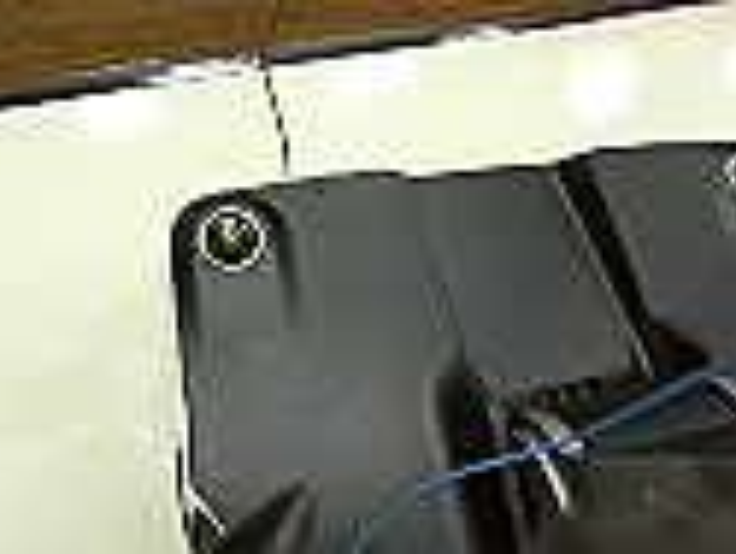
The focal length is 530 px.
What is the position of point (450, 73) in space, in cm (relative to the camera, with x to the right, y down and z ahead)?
(13.7, -33.6, 87.6)

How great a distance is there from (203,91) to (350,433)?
0.591 m

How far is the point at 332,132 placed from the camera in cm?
80.5

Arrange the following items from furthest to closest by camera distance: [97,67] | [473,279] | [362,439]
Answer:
[97,67], [473,279], [362,439]

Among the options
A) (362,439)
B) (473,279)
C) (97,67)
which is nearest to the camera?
(362,439)

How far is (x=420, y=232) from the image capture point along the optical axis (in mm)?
473

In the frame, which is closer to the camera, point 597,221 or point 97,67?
point 597,221

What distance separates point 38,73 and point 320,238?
0.553 metres

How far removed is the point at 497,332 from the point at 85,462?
0.520 metres

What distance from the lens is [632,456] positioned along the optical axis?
0.305 metres

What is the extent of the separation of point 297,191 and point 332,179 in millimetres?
34

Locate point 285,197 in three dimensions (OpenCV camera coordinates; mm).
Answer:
(-71, -69, 469)

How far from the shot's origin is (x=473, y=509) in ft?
1.281

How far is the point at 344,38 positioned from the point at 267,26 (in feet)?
0.413

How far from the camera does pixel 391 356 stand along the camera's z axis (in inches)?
17.01

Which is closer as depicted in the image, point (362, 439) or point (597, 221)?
point (362, 439)

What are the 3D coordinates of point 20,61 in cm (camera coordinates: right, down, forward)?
(-45.9, -28.5, 73.1)

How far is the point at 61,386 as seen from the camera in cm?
67.1

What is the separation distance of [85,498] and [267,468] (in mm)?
383

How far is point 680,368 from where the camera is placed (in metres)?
0.469

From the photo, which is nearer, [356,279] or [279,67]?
[356,279]

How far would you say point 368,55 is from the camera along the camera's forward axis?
86.2 cm

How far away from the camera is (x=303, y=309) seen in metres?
0.438
